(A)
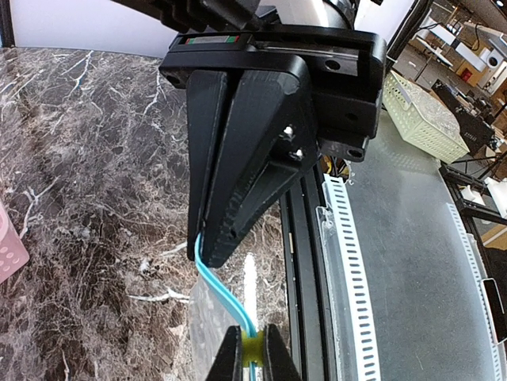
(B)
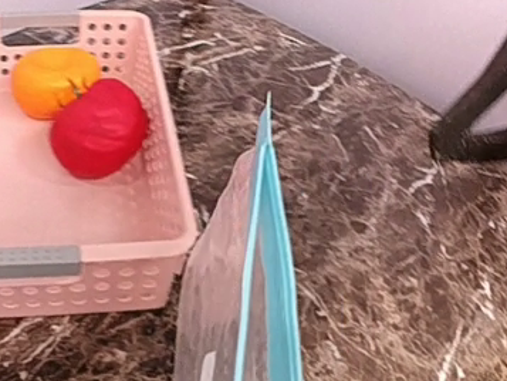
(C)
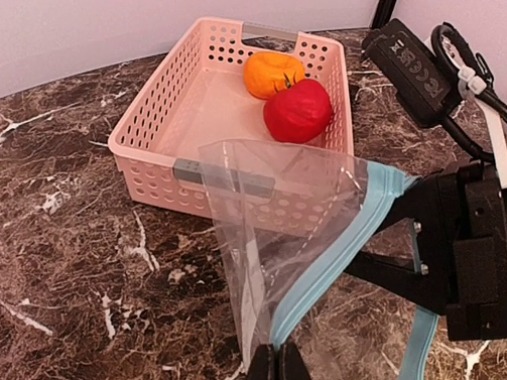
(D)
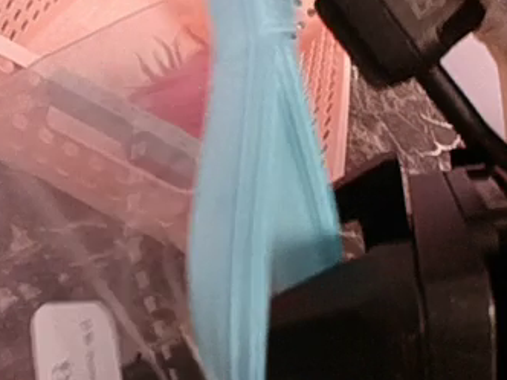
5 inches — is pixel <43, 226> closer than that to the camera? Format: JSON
{"estimate": false}

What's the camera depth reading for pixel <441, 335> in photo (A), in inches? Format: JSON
{"estimate_in": 13}

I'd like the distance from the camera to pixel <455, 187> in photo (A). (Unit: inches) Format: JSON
{"estimate_in": 24}

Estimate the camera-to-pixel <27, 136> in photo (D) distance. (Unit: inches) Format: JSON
{"estimate_in": 10}

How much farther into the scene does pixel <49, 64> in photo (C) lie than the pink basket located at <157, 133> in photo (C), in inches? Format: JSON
{"estimate_in": 4}

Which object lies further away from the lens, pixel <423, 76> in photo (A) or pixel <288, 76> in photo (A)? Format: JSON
{"estimate": "pixel <423, 76> in photo (A)"}

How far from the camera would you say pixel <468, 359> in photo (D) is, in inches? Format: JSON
{"estimate_in": 3}

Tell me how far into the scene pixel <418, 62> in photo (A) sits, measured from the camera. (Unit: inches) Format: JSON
{"estimate_in": 140}

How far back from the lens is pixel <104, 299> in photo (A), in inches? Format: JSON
{"estimate_in": 9}

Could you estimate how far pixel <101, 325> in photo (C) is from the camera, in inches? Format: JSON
{"estimate_in": 10}

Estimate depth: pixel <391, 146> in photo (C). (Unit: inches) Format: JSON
{"estimate_in": 17}

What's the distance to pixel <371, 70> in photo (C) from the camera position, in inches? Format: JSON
{"estimate_in": 23}

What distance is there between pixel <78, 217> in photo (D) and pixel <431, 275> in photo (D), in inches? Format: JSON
{"estimate_in": 9}

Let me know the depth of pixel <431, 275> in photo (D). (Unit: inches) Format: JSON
{"estimate_in": 3}

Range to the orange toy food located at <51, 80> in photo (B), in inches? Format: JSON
{"estimate_in": 15}

